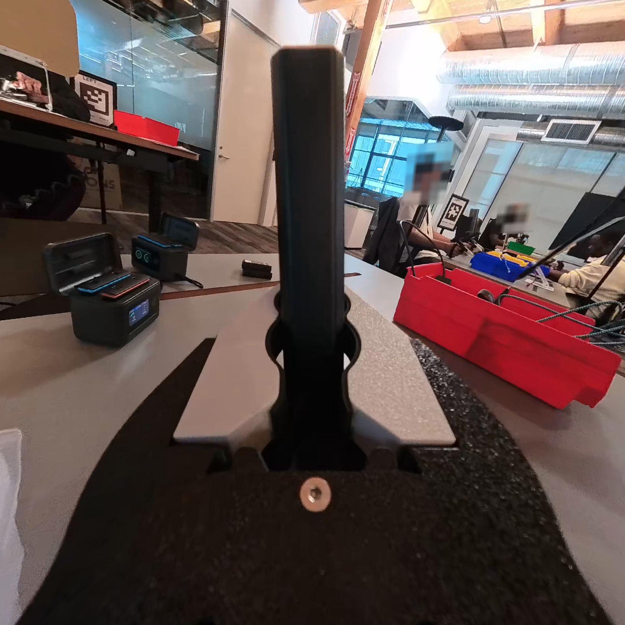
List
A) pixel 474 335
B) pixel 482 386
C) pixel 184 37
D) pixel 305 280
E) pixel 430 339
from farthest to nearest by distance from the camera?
pixel 184 37, pixel 430 339, pixel 474 335, pixel 482 386, pixel 305 280

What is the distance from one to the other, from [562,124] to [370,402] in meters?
7.18

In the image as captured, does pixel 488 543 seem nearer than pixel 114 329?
Yes

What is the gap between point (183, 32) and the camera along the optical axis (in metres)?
2.83

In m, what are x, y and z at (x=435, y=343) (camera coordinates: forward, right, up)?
(0.455, 0.213, -0.053)

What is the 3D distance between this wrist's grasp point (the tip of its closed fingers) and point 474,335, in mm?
360

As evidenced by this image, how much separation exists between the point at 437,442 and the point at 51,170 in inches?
73.53

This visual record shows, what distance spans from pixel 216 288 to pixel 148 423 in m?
0.39

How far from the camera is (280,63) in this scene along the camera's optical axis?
0.250 feet

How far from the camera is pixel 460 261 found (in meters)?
1.85

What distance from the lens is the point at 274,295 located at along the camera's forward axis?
120 mm

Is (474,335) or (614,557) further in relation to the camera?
(474,335)

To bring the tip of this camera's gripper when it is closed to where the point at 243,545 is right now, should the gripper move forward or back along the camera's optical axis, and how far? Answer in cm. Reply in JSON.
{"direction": "back", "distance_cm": 10.9}

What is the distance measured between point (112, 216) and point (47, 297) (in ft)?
11.37

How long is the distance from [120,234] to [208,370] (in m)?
3.15

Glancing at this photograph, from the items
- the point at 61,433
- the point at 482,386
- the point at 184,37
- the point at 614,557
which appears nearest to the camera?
the point at 61,433

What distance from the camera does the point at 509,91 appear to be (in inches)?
160.48

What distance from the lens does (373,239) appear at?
225.8 cm

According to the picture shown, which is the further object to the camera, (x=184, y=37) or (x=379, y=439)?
(x=184, y=37)

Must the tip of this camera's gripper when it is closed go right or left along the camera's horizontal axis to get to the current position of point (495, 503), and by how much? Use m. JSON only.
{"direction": "right", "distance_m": 0.036}

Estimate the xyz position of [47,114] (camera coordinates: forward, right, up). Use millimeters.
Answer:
(983, -994, 743)

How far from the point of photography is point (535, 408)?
1.158ft

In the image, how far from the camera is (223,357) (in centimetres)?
8.6

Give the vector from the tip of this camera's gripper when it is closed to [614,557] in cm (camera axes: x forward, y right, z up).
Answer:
(4.6, 22.8, -20.0)

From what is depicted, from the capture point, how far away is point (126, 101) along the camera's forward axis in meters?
2.76

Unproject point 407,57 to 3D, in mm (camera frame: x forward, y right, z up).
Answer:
(3958, 1432, 3845)

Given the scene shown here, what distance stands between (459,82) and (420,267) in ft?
17.48
